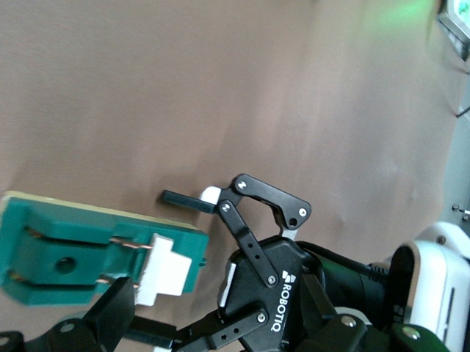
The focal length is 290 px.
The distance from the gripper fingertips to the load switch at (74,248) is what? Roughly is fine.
~3 in
